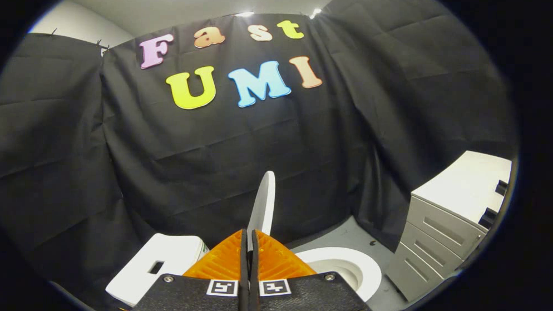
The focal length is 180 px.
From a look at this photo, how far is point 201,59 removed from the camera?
89.5 centimetres

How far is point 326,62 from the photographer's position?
1124 mm

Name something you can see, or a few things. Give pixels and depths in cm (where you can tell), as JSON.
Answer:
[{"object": "bowl", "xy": [343, 269], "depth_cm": 39.6}, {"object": "raised toilet lid", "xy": [263, 203]}]

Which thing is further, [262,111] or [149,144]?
[262,111]

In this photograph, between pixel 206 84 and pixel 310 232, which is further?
pixel 310 232

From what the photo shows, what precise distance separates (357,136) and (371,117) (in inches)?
7.76

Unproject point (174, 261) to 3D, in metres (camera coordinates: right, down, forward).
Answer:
(-0.239, 0.301, 0.322)

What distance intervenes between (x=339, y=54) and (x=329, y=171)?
957 mm

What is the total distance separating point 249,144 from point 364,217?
1065mm

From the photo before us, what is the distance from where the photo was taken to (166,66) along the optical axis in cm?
82.2

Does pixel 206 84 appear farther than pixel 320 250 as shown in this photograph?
Yes

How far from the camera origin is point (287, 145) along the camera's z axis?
3.590ft

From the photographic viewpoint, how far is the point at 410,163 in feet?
2.959

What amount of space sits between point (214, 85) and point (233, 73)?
0.480 feet

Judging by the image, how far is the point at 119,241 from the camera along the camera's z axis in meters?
0.565

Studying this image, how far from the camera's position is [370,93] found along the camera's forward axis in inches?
39.73

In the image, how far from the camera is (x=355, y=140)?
3.988ft

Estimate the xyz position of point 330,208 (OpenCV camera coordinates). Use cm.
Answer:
(40.8, 44.7, 125.6)
